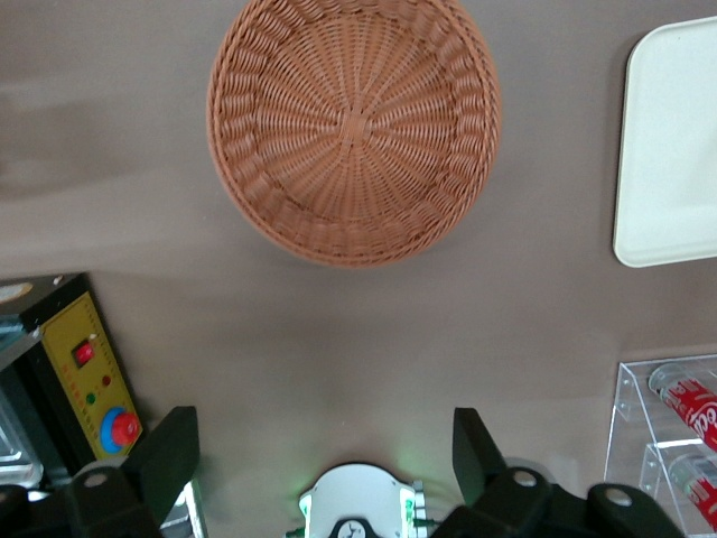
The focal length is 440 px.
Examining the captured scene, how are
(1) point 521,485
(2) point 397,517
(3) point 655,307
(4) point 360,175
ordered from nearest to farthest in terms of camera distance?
(1) point 521,485 → (4) point 360,175 → (3) point 655,307 → (2) point 397,517

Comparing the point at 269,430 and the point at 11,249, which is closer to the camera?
the point at 11,249

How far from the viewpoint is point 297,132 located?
1.556 ft

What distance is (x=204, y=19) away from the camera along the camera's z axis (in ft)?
1.451

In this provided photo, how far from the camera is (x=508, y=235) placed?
532 millimetres

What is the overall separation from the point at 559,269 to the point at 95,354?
1.968 ft

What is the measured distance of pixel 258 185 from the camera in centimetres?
48.0

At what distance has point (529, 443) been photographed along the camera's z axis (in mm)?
663

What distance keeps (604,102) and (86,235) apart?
0.626 m

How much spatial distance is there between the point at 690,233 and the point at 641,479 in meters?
0.405

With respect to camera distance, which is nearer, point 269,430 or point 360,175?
point 360,175

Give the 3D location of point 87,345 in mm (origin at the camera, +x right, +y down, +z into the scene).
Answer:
(-341, 88, 538)

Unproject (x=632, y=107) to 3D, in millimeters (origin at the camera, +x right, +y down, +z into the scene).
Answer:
(295, -183, 469)

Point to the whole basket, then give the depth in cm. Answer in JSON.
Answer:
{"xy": [354, 123], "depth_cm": 46.9}

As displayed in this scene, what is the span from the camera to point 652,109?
0.472 metres

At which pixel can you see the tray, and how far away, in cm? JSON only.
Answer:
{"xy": [670, 146], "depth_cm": 48.8}

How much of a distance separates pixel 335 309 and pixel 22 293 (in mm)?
366

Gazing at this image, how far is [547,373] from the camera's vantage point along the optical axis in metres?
0.612

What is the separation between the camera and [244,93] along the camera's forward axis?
17.51 inches
